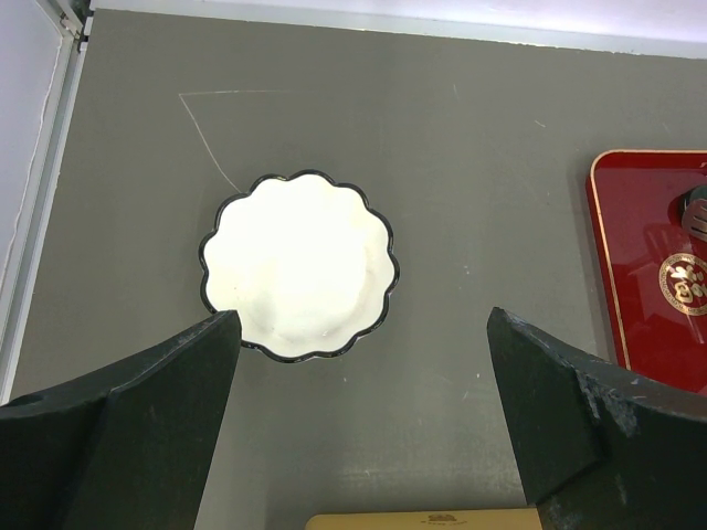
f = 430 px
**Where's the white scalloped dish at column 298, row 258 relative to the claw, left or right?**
left

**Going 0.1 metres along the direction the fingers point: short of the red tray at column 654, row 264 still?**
yes

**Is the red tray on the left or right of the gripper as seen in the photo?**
right

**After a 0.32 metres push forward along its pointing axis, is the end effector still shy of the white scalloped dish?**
no

